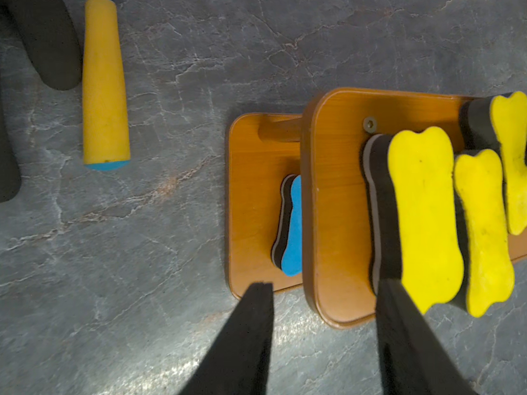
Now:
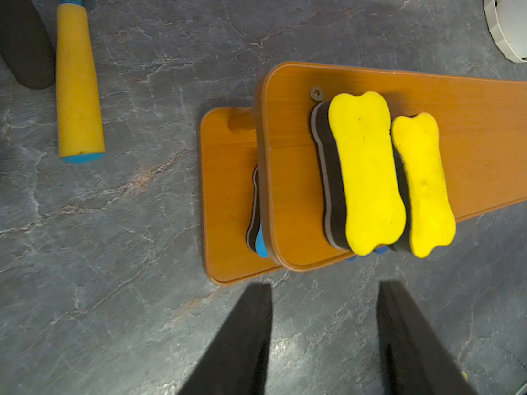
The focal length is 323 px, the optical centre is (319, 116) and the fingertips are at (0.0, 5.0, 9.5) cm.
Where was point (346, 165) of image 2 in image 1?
[403, 214]
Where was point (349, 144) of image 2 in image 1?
[408, 190]
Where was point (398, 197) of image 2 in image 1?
[456, 249]
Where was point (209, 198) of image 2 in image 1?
[236, 210]
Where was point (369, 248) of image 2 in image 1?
[423, 309]
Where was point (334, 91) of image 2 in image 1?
[389, 122]
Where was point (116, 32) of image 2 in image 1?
[146, 28]
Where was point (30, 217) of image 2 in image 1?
[53, 223]
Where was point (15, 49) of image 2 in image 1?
[41, 45]
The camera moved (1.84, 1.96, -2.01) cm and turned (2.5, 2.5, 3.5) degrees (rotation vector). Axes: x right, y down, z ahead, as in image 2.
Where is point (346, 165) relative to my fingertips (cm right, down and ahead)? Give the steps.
Same point in image 1: (403, 214)
Lens distortion: small
Without the rotation = (403, 214) rotated by (-2.5, -2.5, -3.5) degrees = (395, 224)
Parallax in y = 224 − 165 = 59 px
Pixels from centre = 224 − 116 = 108 px
Depth = (focal length × move down − pixels from centre × move ahead) ÷ parallax = (323 × 1.96 − 108 × (-2.01)) ÷ 59 = (633.08 − (-217.08)) ÷ 59 = 850.16 ÷ 59 = 14.4 cm
Right of the camera ≈ 1.2 cm
Down from the camera ≈ 2.0 cm
From the fingertips = (right, down, depth) − fingertips = (1.2, 2.0, 14.4) − (0.0, 5.0, 9.5) = (1.2, -3.0, 4.9) cm
Between the fingers? no
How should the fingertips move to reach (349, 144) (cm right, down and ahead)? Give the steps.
Same point in image 1: (408, 190)
Lens distortion: small
Without the rotation = (408, 190) rotated by (-2.5, -2.5, -3.5) degrees = (399, 199)
Parallax in y = 199 − 144 = 55 px
Pixels from centre = 199 − 116 = 83 px
Depth = (focal length × move down − pixels from centre × move ahead) ÷ parallax = (323 × 1.96 − 83 × (-2.01)) ÷ 55 = (633.08 − (-166.83)) ÷ 55 = 799.91 ÷ 55 = 14.5 cm
Right of the camera = (x − centre x) × depth ÷ focal length = (349 − 319) × 14.5 ÷ 323 = 1.3 cm
Down from the camera = (y − centre y) × depth ÷ focal length = (144 − 116) × 14.5 ÷ 323 = 1.3 cm
From the fingertips = (right, down, depth) − fingertips = (1.3, 1.3, 14.5) − (0.0, 5.0, 9.5) = (1.3, -3.7, 5.0) cm
Between the fingers? no
